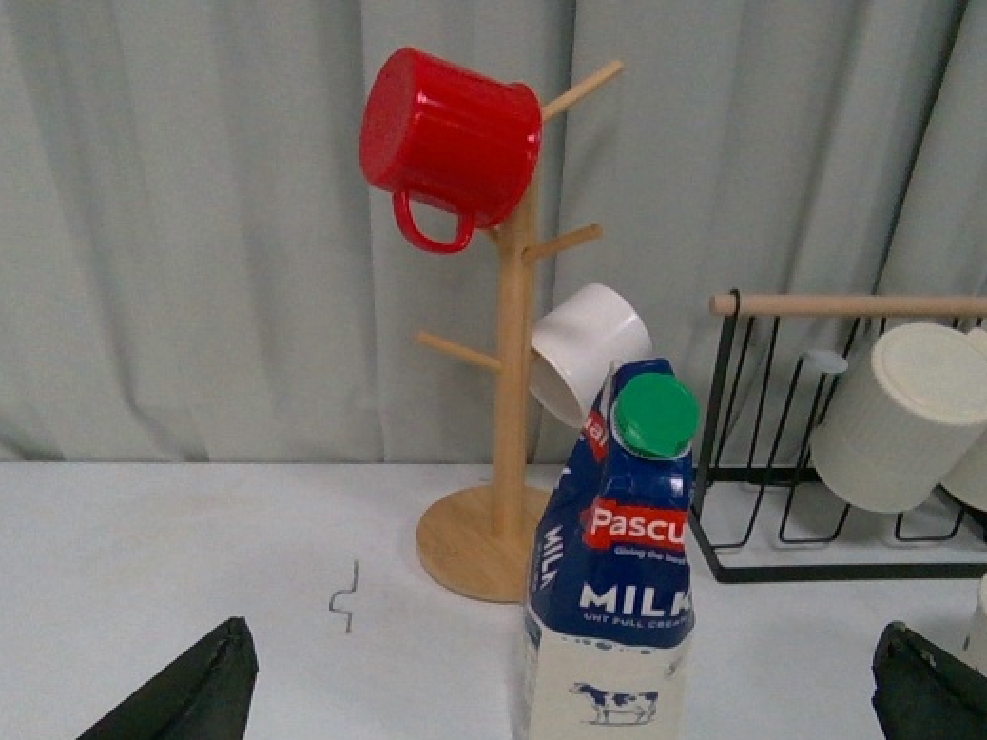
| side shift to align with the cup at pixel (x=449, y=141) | 2.3cm to the left |
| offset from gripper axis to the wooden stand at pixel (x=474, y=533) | 1.3cm to the left, then 23.6cm down |
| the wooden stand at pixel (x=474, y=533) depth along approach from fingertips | 36.0cm |
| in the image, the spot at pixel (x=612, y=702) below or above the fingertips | below |
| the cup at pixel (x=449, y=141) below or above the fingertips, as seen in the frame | above |
